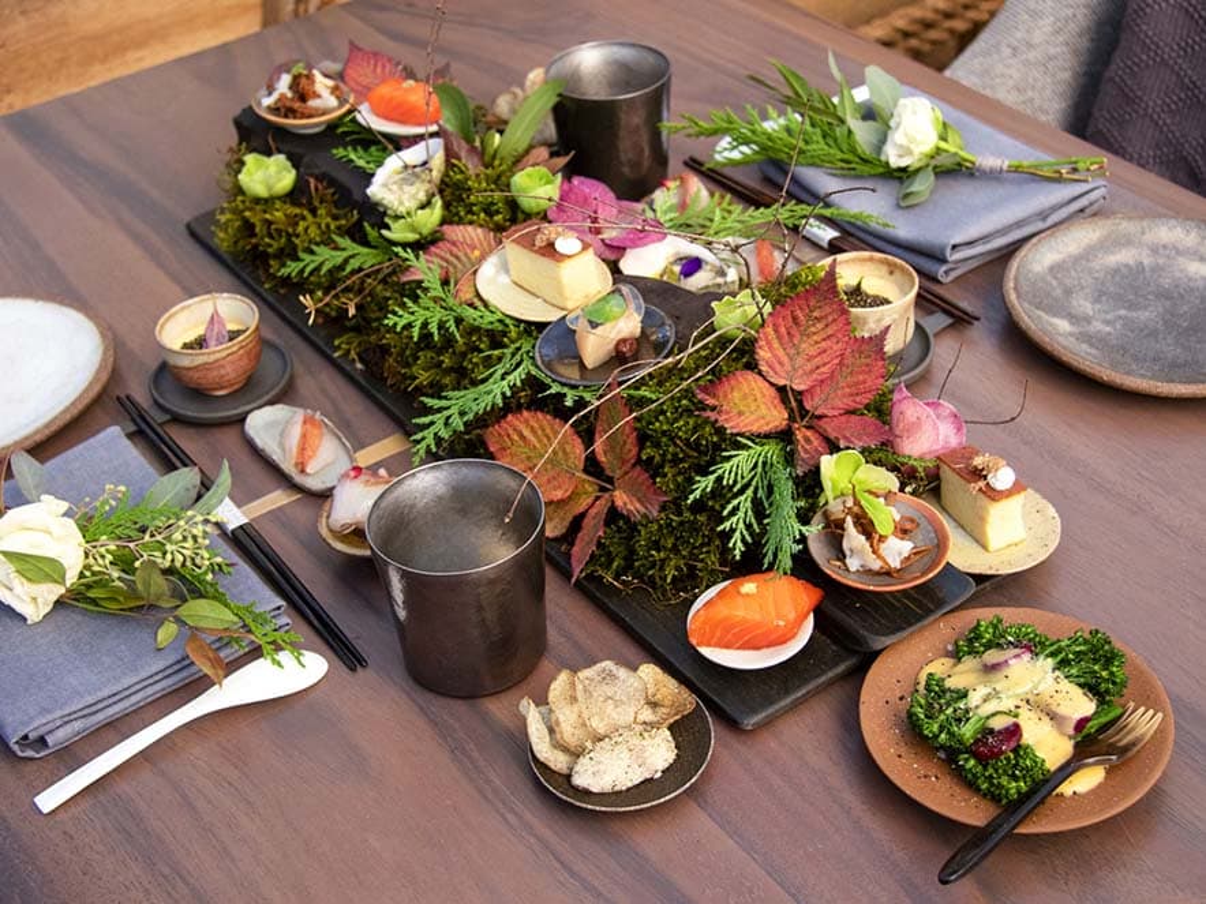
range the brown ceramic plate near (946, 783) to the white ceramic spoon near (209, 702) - 0.40m.
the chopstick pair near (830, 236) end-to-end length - 0.23m.
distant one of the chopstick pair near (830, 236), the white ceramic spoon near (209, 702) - The chopstick pair.
